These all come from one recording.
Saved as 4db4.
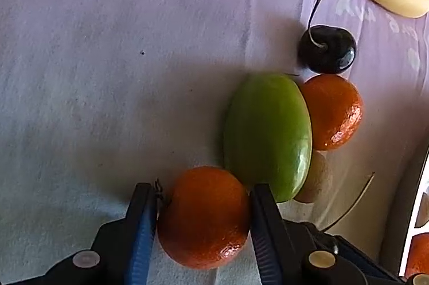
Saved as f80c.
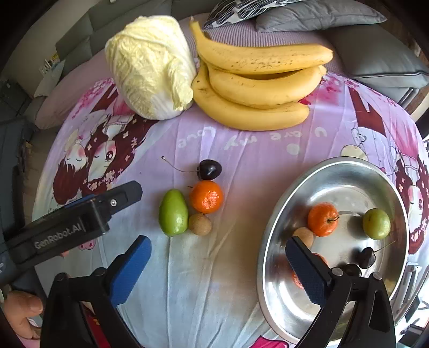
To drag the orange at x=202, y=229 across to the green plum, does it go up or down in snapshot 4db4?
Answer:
Up.
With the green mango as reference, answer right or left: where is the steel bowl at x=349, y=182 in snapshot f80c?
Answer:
Right.
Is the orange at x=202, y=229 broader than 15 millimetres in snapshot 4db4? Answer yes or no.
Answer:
Yes.
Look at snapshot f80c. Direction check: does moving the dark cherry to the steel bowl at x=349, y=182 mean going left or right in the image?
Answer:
Right.
